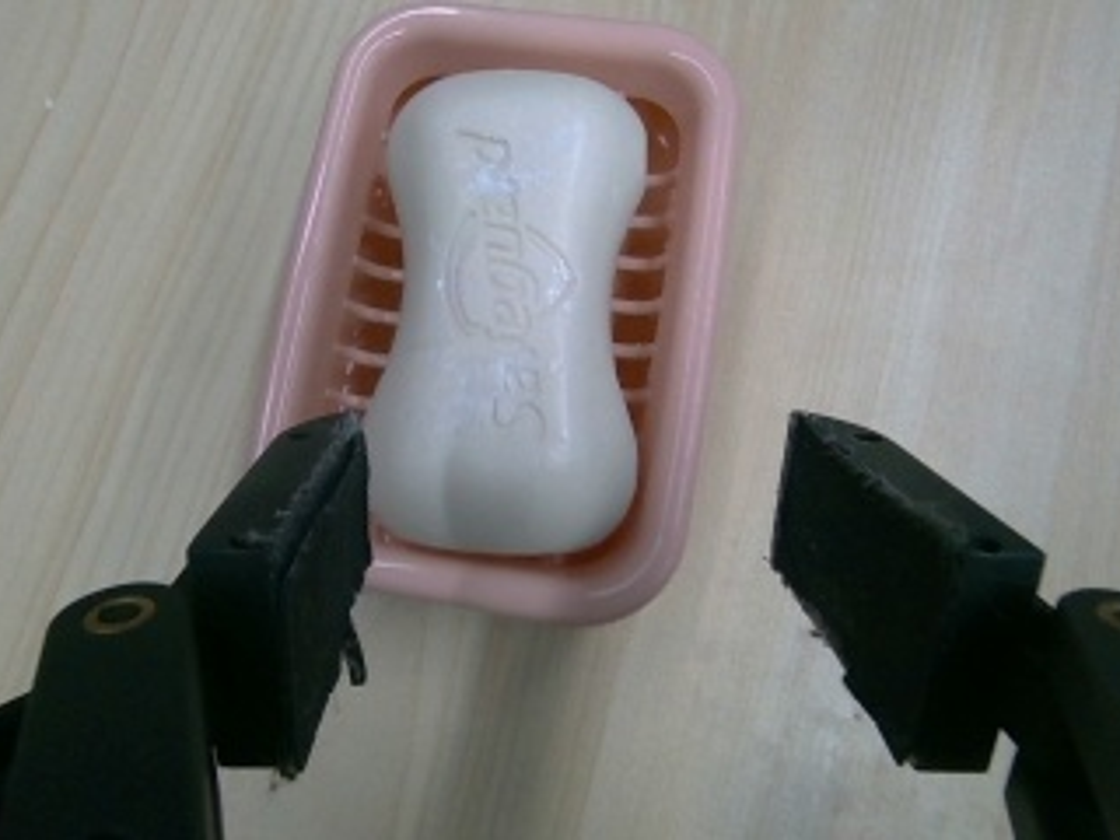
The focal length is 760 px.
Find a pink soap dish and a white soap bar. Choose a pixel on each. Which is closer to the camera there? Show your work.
Pink soap dish: pixel (428, 43), depth ≈ 16.1 cm
White soap bar: pixel (498, 425), depth ≈ 12.8 cm
Depths: 12.8 < 16.1
Closer: white soap bar
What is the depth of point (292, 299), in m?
0.15
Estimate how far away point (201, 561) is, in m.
0.07
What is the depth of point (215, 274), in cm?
18.4
